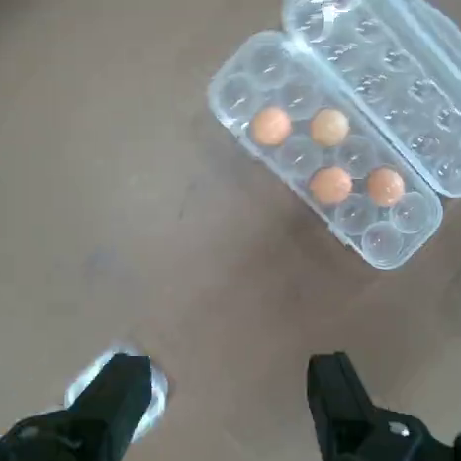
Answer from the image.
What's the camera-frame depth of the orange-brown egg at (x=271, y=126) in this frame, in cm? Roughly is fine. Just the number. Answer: 40
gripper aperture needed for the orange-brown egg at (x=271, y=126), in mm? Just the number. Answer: 42
